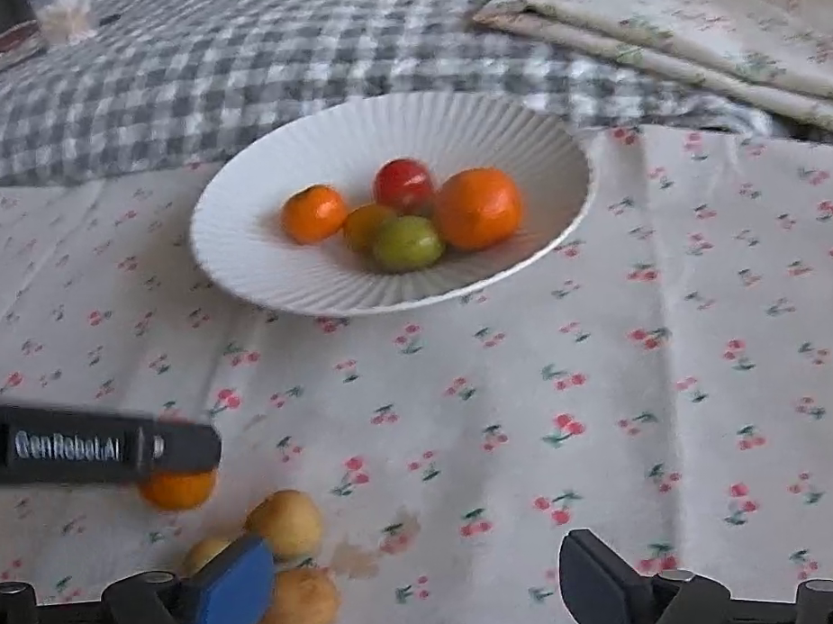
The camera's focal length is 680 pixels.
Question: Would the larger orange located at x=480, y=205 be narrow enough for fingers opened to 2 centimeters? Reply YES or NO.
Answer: NO

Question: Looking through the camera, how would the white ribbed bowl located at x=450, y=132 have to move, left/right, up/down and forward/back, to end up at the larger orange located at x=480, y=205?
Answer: right by 0.8 centimeters / down by 7.4 centimeters / back by 9.8 centimeters

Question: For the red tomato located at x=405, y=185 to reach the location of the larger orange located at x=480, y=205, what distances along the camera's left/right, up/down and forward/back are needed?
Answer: right by 3.5 centimeters / down by 2.5 centimeters / back by 5.1 centimeters

